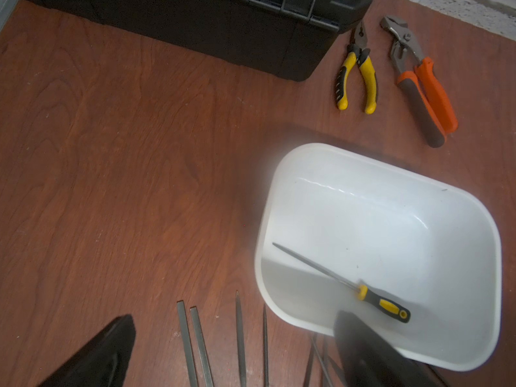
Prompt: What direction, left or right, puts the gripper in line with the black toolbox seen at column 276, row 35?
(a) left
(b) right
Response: b

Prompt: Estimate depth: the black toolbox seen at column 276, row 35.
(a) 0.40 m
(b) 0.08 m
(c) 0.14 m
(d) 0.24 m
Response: d

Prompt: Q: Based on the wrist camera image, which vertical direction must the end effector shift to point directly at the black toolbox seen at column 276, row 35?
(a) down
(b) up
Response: b

